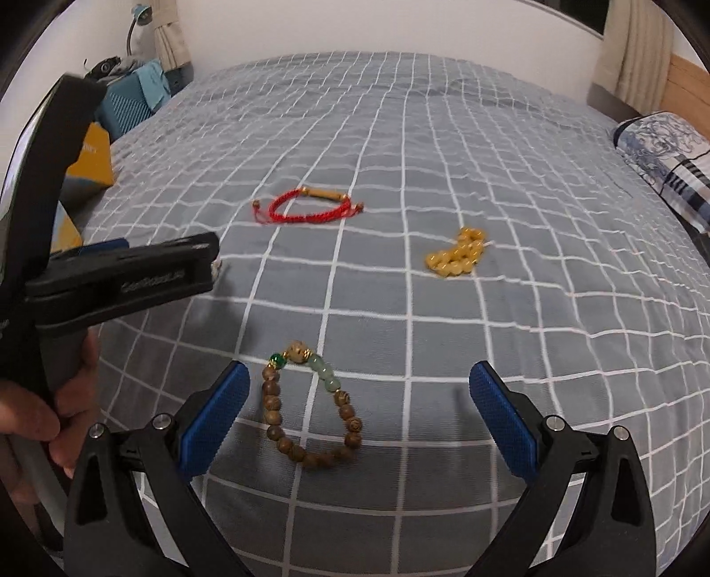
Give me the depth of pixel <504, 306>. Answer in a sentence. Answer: Pixel <504, 306> sits about 0.168 m away.
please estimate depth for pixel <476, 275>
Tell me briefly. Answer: Roughly 0.183 m.
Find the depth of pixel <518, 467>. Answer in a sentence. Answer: I'd say 0.060 m.
